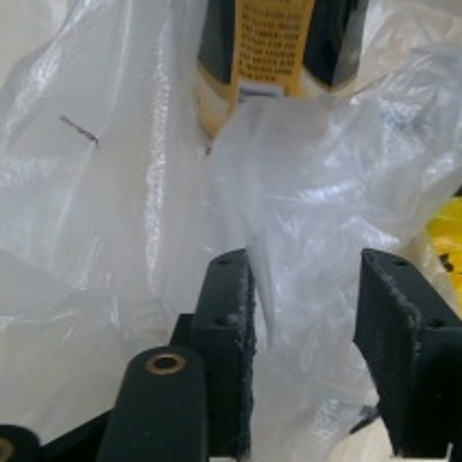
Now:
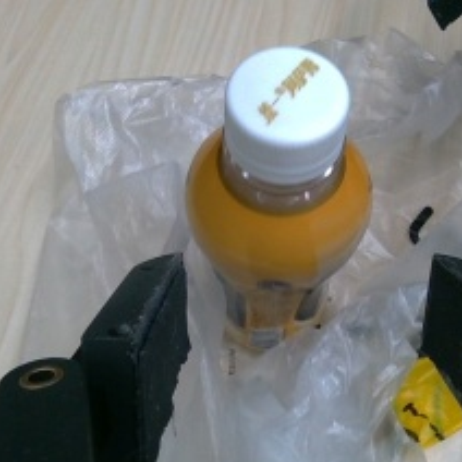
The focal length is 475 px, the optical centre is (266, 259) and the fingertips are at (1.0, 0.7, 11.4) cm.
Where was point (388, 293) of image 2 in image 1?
out of view
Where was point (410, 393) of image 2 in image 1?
[448, 239]
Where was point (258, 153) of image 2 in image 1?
out of view
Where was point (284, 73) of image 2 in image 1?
out of view
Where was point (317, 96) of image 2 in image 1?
out of view
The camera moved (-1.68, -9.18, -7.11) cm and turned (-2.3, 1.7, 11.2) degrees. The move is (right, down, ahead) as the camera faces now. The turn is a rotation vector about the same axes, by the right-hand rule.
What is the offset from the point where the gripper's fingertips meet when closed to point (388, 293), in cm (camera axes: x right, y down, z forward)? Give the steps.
Same point in image 1: out of view, so can't triangulate
Depth ≈ 20.1 cm
Right of the camera = (x - centre x) · depth / focal length = (388 - 266) · 20.1 / 475 = 5.2 cm
Down from the camera = (y - centre y) · depth / focal length = (293 - 259) · 20.1 / 475 = 1.4 cm
Offset = (right, down, depth) - fingertips = (5.2, 1.4, 20.1) - (1.0, 0.7, 11.4) = (4.2, 0.7, 8.7) cm
If I closed now, would that point be between the fingertips? no
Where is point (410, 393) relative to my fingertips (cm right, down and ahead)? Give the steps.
Same point in image 1: (448, 239)
Lens distortion: small
Corrected for the turn = (448, 239) rotated by (2.3, -1.7, -11.2) degrees = (424, 187)
Shift in y = 187 - 393 = -206 px
Pixels from centre = 187 - 259 = -72 px
Depth = (focal length · move down - pixels from centre · move ahead) / shift = (475 · (-9.18) - (-72) · (-7.11)) / (-206) = (-4360.5 - 511.92) / (-206) = -4872.42 / (-206) = 23.7 cm
Right of the camera = (x - centre x) · depth / focal length = (410 - 266) · 23.7 / 475 = 7.2 cm
Down from the camera = (y - centre y) · depth / focal length = (393 - 259) · 23.7 / 475 = 6.7 cm
Offset = (right, down, depth) - fingertips = (7.2, 6.7, 23.7) - (1.0, 0.7, 11.4) = (6.2, 6.0, 12.3) cm
If I closed now, would that point be between the fingertips? no
